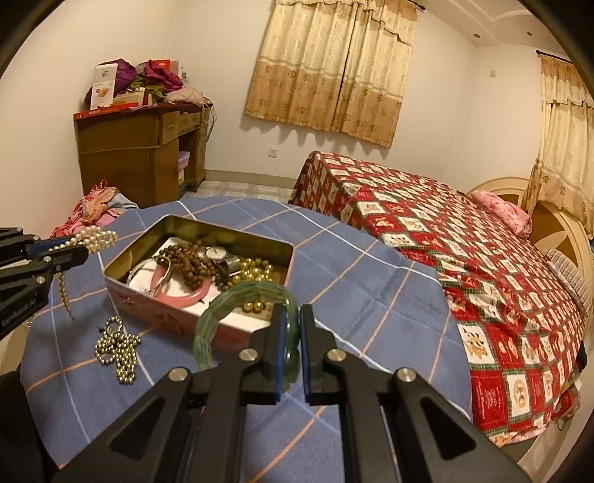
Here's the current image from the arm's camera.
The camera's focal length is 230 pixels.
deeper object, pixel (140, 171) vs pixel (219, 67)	Pixel (219, 67)
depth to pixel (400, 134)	204.3 cm
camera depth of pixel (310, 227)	43.7 cm
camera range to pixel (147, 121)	81.7 cm
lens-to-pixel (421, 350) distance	23.3 cm
